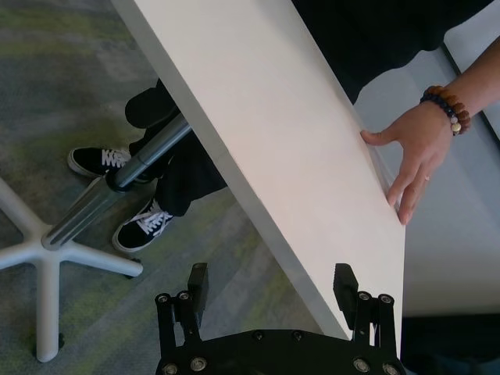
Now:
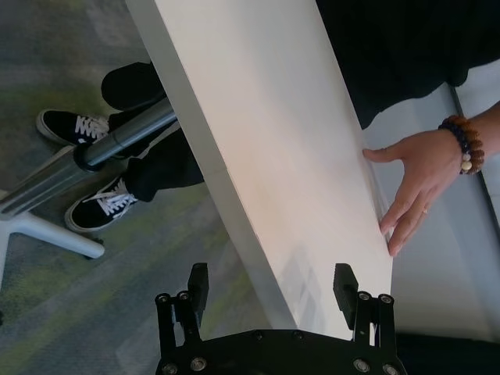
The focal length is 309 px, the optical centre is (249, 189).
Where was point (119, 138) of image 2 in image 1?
[142, 158]
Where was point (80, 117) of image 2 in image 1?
[104, 151]
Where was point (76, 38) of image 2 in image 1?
[91, 81]
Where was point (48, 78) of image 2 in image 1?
[72, 121]
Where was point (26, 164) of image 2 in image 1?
[64, 199]
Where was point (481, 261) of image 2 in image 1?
out of view
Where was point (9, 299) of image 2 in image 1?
[67, 322]
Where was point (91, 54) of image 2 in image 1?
[105, 92]
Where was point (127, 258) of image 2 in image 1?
[164, 274]
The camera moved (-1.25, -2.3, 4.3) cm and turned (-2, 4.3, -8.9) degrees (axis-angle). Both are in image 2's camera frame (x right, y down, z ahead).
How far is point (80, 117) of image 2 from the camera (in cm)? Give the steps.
Same point in image 1: (104, 151)
Lens distortion: small
Without the rotation = (104, 151) rotated by (2, -4.3, 8.9) degrees = (83, 113)
Parallax in y = 113 - 117 = -4 px, too small to triangulate
Depth by eye ≈ 88.8 cm
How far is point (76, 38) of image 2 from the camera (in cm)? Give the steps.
Same point in image 1: (91, 81)
Lens distortion: small
Without the rotation = (91, 81) rotated by (2, -4.3, 8.9) degrees = (79, 38)
Parallax in x = 79 - 76 = 3 px, too small to triangulate
Depth by eye ≈ 102.1 cm
